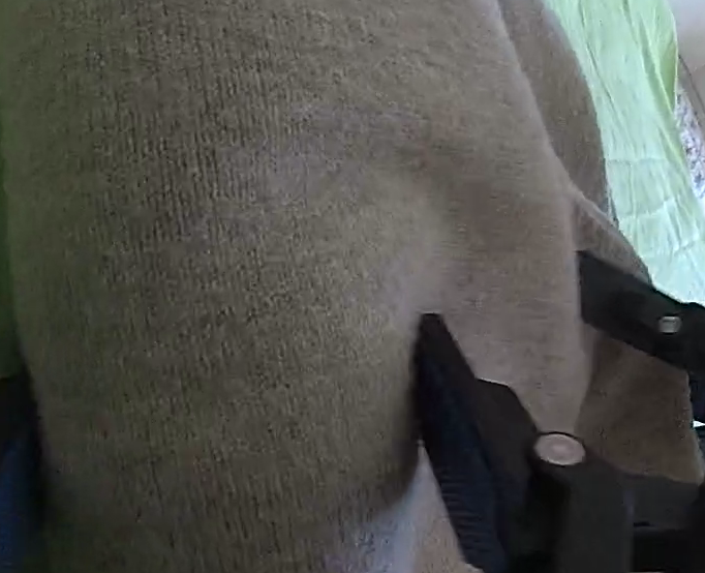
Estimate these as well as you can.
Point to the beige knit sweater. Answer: 240,126
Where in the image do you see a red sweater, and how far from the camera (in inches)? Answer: Not in this picture.
